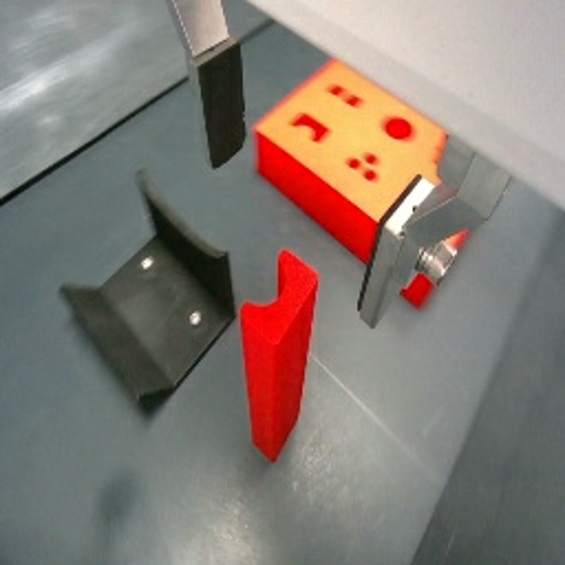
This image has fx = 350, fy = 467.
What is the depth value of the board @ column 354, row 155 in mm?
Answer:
Its depth is about 371 mm.
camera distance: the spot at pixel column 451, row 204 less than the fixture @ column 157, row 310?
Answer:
Yes.
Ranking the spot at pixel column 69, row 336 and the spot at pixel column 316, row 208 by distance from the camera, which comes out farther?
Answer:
The more distant is the spot at pixel column 316, row 208.
